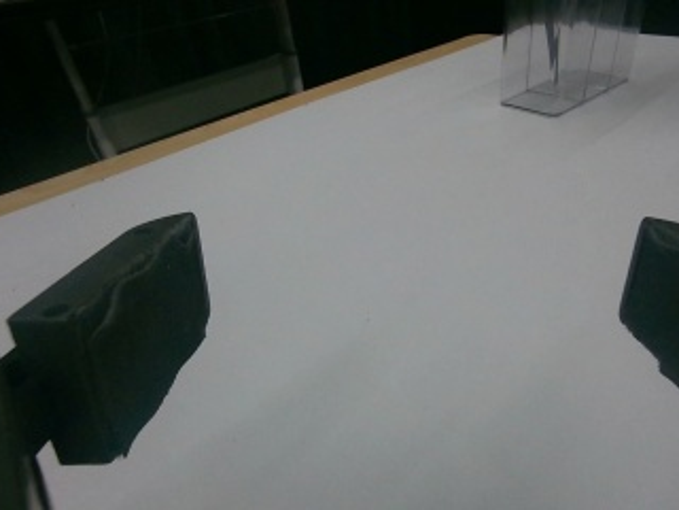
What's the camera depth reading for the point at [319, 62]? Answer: 209.1 centimeters
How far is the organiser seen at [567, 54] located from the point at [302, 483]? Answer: 36.0 centimeters
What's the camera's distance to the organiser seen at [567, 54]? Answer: 34.8 centimeters
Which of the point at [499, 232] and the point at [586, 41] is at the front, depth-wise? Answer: The point at [499, 232]
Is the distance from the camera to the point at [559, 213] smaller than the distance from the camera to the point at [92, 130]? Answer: Yes
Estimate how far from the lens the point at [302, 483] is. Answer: 15.6 centimeters
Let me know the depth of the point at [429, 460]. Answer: 15.5 centimeters
